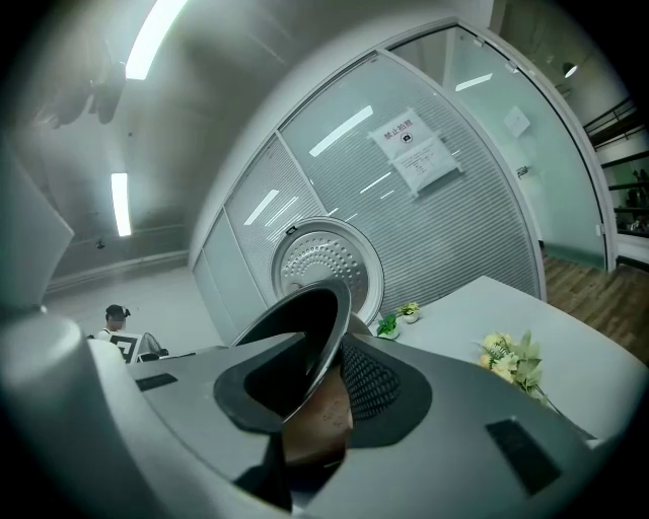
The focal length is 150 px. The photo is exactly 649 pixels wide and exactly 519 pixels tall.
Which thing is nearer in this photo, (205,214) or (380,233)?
(380,233)

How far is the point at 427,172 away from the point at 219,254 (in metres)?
2.414

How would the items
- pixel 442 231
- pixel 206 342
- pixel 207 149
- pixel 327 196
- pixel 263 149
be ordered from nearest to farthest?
pixel 442 231 < pixel 327 196 < pixel 263 149 < pixel 207 149 < pixel 206 342

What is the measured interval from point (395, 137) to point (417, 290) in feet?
3.055

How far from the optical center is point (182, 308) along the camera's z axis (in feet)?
7.757

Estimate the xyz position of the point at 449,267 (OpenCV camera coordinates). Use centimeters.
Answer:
(73.2, 4.7, 73.1)

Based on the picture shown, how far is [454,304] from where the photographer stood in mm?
471

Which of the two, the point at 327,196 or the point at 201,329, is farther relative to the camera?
the point at 201,329

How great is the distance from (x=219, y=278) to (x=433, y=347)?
2.528 metres

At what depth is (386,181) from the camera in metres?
0.812

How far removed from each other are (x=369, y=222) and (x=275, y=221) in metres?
0.796

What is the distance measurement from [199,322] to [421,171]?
155.94 inches

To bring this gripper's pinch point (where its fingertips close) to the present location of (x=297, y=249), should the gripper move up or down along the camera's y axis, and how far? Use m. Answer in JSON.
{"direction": "up", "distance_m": 0.073}

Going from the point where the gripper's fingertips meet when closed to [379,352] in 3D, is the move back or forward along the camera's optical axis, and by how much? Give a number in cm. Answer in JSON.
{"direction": "back", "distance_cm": 3.3}

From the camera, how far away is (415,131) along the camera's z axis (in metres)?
0.649

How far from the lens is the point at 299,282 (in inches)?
13.61

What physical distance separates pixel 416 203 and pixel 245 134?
1.786 meters

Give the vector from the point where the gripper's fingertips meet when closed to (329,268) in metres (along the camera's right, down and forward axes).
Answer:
(0.021, -0.034, 0.207)

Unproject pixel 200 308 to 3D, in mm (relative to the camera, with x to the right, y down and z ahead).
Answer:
(-2539, 1038, 2622)

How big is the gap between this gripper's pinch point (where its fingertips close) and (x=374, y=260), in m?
0.191

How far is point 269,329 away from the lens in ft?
0.648

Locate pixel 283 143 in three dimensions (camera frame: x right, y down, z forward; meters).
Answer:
(-0.322, -0.966, 1.082)

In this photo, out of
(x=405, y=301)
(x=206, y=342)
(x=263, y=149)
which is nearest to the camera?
(x=405, y=301)

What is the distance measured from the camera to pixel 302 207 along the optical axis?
1116 millimetres

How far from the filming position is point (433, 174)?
669 mm

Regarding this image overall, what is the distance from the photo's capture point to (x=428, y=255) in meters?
0.782

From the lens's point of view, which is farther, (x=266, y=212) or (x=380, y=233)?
(x=266, y=212)
